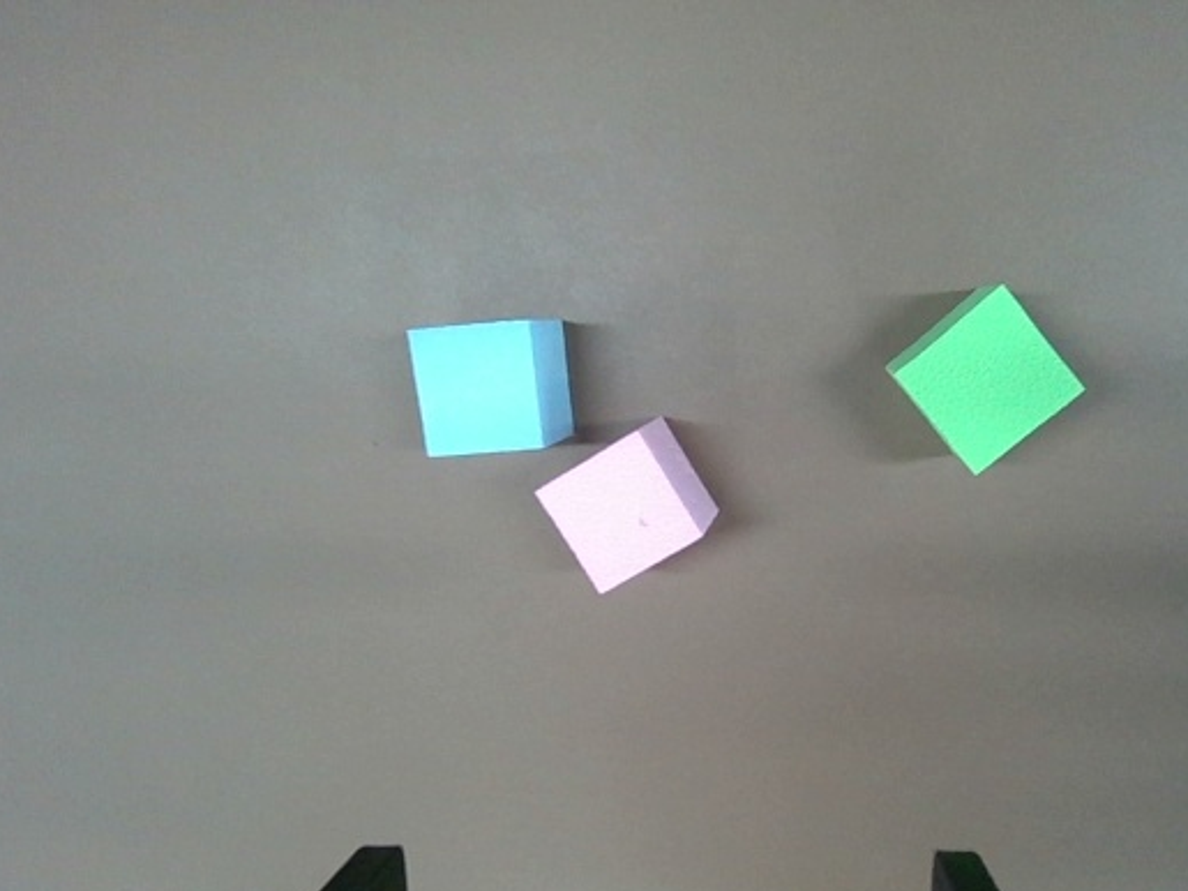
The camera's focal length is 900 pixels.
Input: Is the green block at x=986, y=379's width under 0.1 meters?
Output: Yes
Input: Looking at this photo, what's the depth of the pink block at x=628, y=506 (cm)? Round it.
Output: About 43 centimeters
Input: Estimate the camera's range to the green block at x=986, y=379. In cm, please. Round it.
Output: About 40 centimeters
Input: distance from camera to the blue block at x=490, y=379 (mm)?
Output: About 423 millimeters
